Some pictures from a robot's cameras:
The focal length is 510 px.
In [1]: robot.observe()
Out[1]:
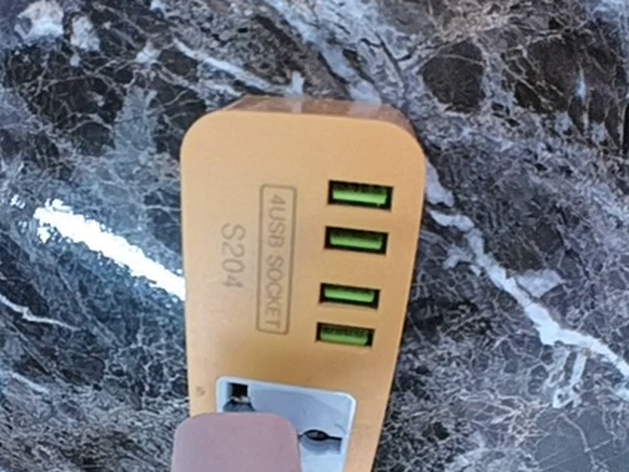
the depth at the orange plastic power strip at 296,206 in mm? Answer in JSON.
{"answer_mm": 100}
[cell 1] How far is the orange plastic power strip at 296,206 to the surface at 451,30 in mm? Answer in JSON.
{"answer_mm": 60}
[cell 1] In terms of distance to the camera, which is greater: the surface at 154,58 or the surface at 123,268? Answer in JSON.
{"answer": "surface at 123,268"}
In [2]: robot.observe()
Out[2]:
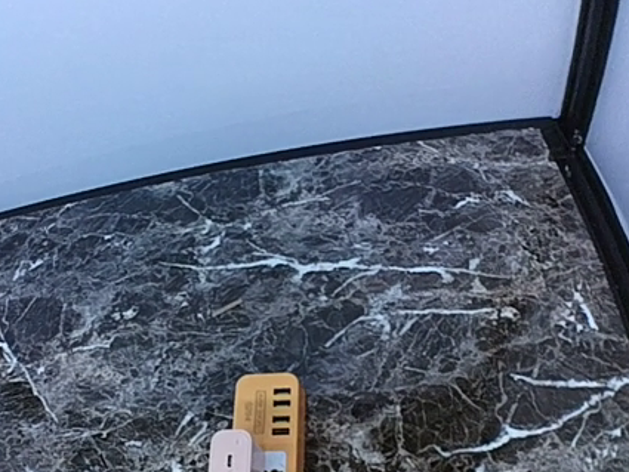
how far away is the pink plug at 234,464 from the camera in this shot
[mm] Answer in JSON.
{"answer_mm": 294}
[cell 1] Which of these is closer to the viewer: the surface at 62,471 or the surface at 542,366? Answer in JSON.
{"answer": "surface at 542,366"}
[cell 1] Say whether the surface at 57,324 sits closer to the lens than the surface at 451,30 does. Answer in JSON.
{"answer": false}
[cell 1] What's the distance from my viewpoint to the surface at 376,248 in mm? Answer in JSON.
{"answer_mm": 103}
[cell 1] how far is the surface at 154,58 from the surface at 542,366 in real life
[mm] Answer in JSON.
{"answer_mm": 140}
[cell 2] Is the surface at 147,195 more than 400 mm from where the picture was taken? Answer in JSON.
{"answer": true}
